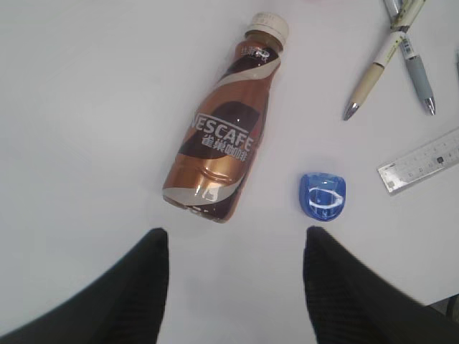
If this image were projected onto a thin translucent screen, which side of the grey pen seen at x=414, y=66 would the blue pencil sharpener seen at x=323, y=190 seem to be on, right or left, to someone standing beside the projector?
left
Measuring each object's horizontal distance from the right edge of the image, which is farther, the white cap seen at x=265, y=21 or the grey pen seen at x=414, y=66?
the white cap
